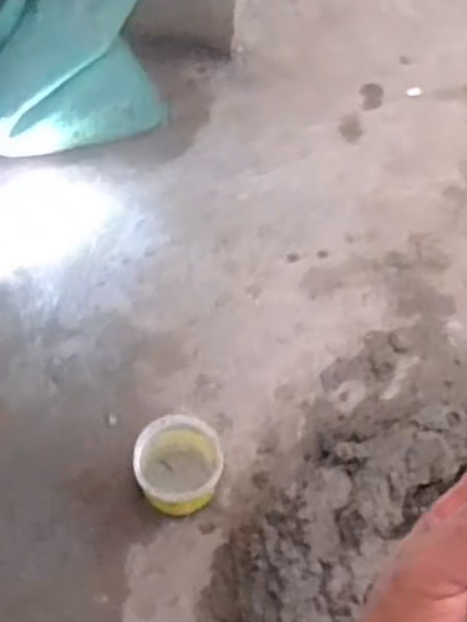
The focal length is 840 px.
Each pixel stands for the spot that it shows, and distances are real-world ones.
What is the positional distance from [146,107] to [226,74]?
0.142m

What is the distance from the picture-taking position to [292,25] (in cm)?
119.2

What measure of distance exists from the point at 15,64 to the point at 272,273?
365mm

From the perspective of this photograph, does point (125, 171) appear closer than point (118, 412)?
No

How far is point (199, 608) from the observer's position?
2.439ft

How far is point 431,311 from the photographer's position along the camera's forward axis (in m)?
0.922

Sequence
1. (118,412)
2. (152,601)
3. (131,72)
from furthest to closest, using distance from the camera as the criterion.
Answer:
(131,72) > (118,412) > (152,601)

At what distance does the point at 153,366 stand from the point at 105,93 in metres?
0.331

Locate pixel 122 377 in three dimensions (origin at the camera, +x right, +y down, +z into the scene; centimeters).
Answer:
(-11.6, 7.0, 87.1)

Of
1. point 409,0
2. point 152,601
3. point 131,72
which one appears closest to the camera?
point 152,601

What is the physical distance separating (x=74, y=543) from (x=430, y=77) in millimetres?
762

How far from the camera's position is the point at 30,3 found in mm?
916

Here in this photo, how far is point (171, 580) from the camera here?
756 mm

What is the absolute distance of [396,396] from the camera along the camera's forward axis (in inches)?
34.02

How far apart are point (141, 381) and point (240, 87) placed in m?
0.455

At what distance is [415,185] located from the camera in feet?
3.333

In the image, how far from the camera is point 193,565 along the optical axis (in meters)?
0.764

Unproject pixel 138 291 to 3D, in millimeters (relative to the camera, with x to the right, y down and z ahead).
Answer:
(-106, -21, 931)

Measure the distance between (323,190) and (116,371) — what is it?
347 mm

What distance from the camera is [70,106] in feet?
3.106

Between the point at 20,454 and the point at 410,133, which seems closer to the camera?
the point at 20,454

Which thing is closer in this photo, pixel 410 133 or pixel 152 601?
pixel 152 601

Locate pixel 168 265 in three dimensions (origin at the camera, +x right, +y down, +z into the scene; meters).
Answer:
(-0.074, -0.051, 0.950)
